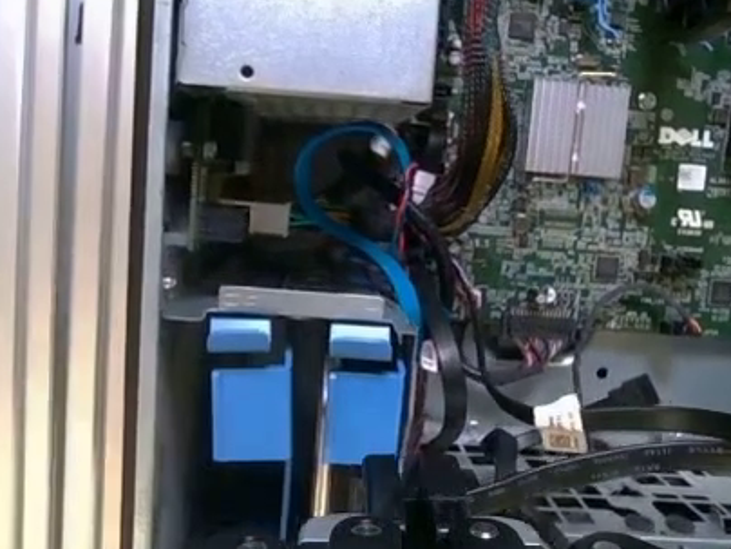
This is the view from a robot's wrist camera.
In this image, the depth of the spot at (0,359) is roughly 34.3 centimetres.
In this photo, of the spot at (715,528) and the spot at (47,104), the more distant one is the spot at (47,104).
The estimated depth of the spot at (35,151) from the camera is 33.1 centimetres.
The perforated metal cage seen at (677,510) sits 29.6 centimetres from the camera.
